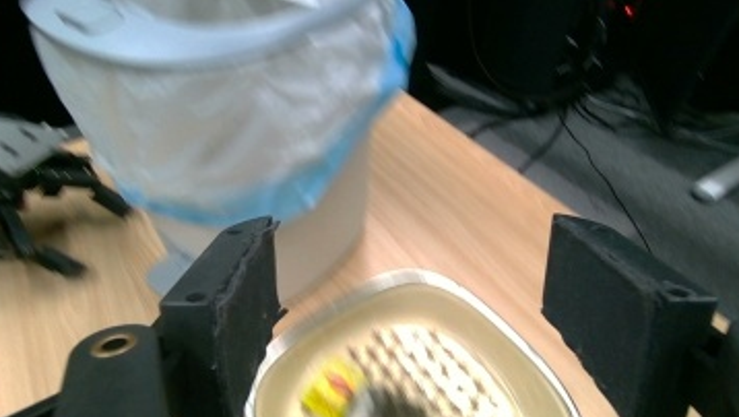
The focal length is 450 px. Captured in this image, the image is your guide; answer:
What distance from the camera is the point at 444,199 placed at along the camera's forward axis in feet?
1.662

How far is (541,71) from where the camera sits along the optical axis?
1.649 m

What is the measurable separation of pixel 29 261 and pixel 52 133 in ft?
0.418

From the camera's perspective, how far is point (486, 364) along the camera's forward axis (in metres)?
0.253

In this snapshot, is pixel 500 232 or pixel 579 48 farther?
pixel 579 48

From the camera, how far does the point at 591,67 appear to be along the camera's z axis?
184.4 cm

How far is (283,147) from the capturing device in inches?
10.44

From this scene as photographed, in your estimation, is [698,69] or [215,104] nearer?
[215,104]

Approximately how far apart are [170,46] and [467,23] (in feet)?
5.515

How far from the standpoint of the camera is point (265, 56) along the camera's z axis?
0.766 ft

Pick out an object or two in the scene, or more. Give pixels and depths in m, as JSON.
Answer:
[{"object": "tub", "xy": [556, 389], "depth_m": 0.220}, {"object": "bin", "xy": [246, 98], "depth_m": 0.241}]

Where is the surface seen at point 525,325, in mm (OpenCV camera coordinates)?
(137, 103, 392)

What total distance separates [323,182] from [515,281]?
0.760ft

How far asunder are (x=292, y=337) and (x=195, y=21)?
276 millimetres

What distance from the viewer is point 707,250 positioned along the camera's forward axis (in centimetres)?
133.1

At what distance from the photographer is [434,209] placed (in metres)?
0.494

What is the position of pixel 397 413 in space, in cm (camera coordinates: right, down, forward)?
(1.5, 10.7, 23.2)

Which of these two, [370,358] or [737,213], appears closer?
[370,358]
